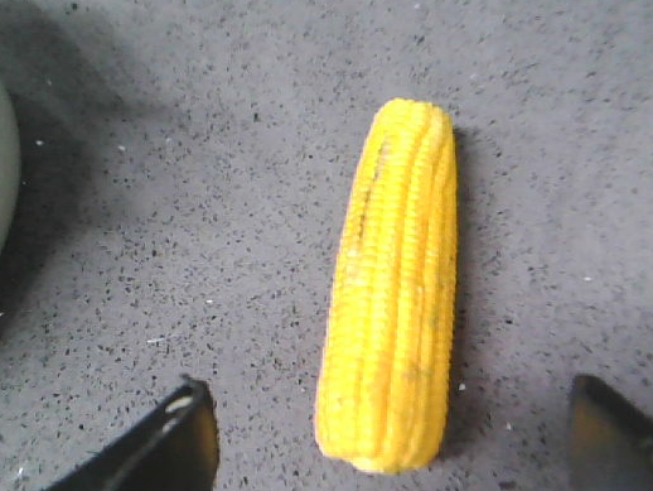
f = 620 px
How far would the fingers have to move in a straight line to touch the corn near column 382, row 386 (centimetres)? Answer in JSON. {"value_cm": 10.3}
